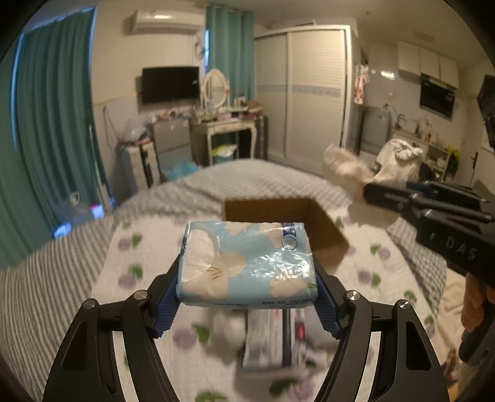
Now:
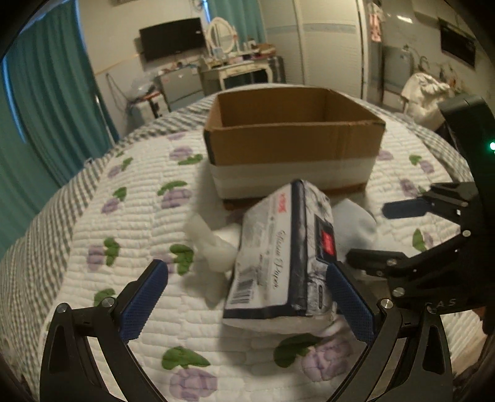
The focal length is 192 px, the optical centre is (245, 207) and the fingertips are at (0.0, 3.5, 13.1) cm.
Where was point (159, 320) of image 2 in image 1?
[190, 374]
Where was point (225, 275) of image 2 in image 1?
[235, 346]
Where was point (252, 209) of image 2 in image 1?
[255, 311]
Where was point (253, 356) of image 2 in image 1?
[256, 392]
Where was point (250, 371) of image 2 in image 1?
[255, 399]
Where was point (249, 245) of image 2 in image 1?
[257, 333]
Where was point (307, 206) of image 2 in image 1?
[290, 314]
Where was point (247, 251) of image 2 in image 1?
[256, 336]
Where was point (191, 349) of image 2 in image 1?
[215, 391]
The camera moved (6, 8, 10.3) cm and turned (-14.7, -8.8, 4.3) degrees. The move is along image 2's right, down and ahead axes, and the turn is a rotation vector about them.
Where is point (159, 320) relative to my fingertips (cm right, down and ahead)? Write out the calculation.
Same point in image 1: (190, 374)
Lens distortion: large, but it has little effect on this depth
Without the rotation = (190, 374) rotated by (14.7, 8.8, -4.3) degrees = (236, 301)
Parallax in x = 236 − 159 = 77 px
Pixels from centre = 236 − 245 = -9 px
Depth = (focal length × move right − pixels from centre × move ahead) / parallax = (192 × 6 − (-9) × 10.3) / 77 = (1152 − (-92.7)) / 77 = 1244.7 / 77 = 16.2 cm
Right of the camera ≈ -9.2 cm
Down from the camera ≈ 12.0 cm
From the fingertips = (right, down, depth) − fingertips = (-9.2, 12.0, 16.2) − (0.0, 3.5, 13.1) = (-9.2, 8.5, 3.1) cm
Is that point where the fingertips would close? no
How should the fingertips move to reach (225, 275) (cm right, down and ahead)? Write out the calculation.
Same point in image 1: (235, 346)
Lens distortion: large, but it has little effect on this depth
Without the rotation = (235, 346) rotated by (14.7, 8.8, -4.3) degrees = (272, 281)
Parallax in x = 272 − 225 = 47 px
Pixels from centre = 272 − 245 = 27 px
Depth = (focal length × move right − pixels from centre × move ahead) / parallax = (192 × 6 − 27 × 10.3) / 47 = (1152 − 278.1) / 47 = 873.9 / 47 = 18.6 cm
Right of the camera ≈ -2.0 cm
Down from the camera ≈ 6.9 cm
From the fingertips = (right, down, depth) − fingertips = (-2.0, 6.9, 18.6) − (0.0, 3.5, 13.1) = (-2.0, 3.4, 5.5) cm
Is that point where the fingertips would close? no
